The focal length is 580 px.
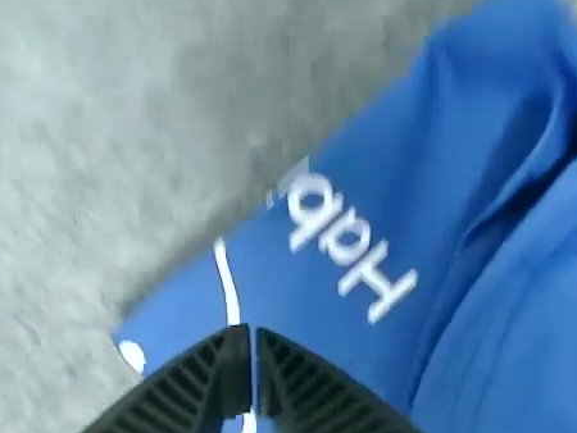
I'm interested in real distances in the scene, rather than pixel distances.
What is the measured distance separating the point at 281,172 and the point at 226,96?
0.102ft

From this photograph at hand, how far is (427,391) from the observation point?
0.620 ft

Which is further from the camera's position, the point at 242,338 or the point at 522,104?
the point at 522,104

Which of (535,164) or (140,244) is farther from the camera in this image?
(140,244)

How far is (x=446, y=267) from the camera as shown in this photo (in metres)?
0.187

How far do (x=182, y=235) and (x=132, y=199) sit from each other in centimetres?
2.1

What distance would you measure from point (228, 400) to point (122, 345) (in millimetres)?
98

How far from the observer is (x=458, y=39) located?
18.2cm

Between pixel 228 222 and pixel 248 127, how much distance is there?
33 mm

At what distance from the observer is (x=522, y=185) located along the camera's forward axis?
0.180 metres

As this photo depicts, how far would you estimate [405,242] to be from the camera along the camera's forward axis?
188 millimetres

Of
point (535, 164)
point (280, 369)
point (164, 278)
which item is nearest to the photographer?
point (280, 369)

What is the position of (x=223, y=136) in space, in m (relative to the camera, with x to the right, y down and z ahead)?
(-0.022, -0.027, 0.196)

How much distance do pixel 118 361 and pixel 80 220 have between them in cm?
5.2

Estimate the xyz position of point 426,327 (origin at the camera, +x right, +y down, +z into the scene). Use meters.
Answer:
(0.045, 0.036, 0.188)

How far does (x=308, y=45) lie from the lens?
191mm

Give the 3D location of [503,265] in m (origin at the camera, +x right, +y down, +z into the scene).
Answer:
(0.067, 0.016, 0.181)

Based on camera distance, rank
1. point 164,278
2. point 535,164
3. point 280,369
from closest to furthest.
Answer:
point 280,369 → point 535,164 → point 164,278

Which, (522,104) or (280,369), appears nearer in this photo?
(280,369)

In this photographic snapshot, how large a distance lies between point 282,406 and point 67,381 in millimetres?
133

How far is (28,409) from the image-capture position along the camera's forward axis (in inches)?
8.21

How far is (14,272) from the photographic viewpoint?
206 millimetres

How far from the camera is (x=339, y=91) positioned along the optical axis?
0.191 metres
